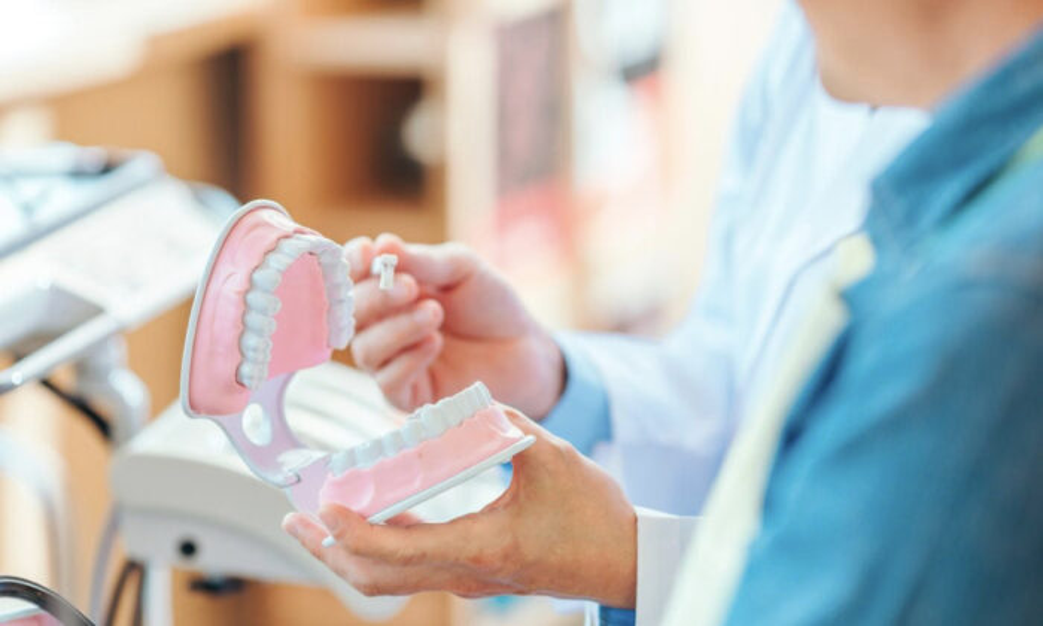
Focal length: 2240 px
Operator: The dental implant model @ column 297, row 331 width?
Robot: 12.3 cm.
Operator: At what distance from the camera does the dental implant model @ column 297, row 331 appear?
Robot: 115.7 cm.
